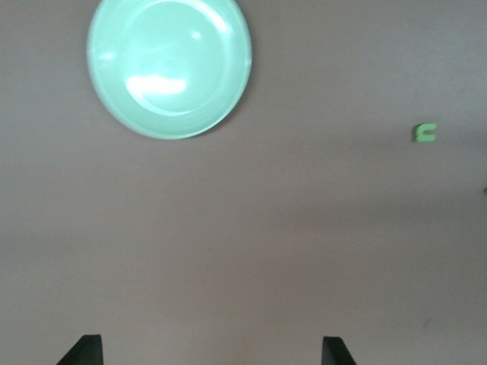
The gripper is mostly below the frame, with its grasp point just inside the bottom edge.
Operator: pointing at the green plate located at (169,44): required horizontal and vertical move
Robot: 3.0 inches left, 10.0 inches up.
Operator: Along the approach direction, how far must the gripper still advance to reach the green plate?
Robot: 13.2 inches.
